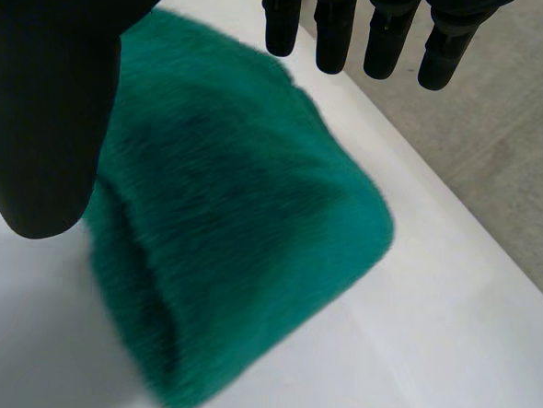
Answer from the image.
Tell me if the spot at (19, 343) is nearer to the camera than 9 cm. No
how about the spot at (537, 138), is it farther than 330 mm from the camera Yes
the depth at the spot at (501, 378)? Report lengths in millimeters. 298 mm
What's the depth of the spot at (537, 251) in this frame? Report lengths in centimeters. 61.0 cm
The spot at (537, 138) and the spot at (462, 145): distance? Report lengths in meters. 0.113 m
